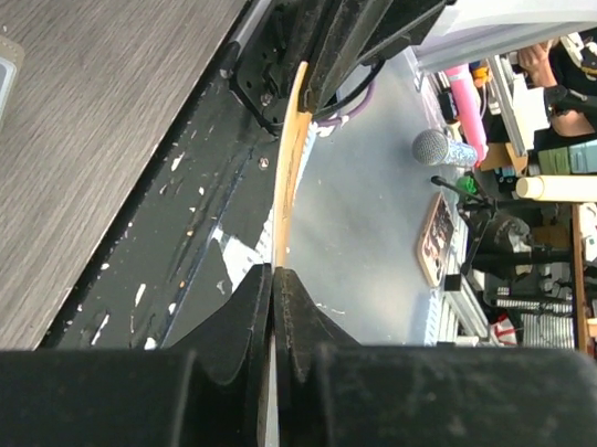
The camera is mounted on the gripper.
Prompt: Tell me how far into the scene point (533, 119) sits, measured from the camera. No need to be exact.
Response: 1.35 m.

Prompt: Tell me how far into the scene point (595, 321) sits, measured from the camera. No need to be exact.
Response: 2.85 m.

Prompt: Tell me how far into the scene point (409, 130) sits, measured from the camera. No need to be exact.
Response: 0.70 m.

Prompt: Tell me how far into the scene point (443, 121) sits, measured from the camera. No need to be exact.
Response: 0.84 m.

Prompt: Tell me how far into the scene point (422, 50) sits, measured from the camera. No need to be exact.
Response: 0.73 m.

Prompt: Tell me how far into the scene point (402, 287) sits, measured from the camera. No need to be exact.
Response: 0.62 m.

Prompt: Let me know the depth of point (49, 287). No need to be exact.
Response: 0.24 m.

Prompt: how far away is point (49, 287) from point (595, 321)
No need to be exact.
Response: 3.24 m.

